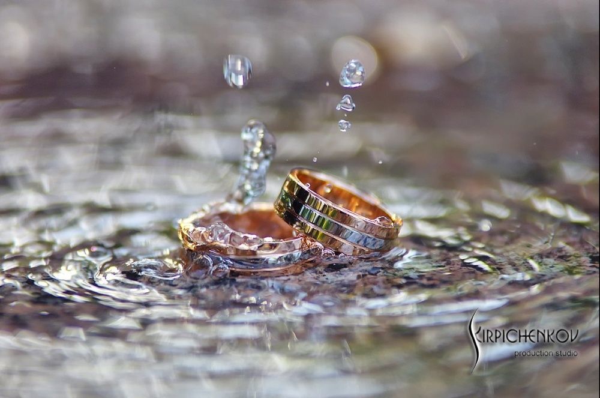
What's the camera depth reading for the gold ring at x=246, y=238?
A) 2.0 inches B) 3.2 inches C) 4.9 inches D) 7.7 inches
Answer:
D) 7.7 inches
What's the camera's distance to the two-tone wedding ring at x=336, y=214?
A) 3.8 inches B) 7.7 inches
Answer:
B) 7.7 inches
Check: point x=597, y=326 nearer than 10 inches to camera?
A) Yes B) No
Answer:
A) Yes
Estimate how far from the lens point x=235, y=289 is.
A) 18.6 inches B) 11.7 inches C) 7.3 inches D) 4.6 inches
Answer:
C) 7.3 inches
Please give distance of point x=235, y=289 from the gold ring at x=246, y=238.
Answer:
0.5 inches.
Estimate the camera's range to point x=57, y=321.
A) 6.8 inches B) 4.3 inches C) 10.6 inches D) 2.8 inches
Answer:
A) 6.8 inches
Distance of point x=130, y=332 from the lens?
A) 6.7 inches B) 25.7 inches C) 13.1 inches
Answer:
A) 6.7 inches
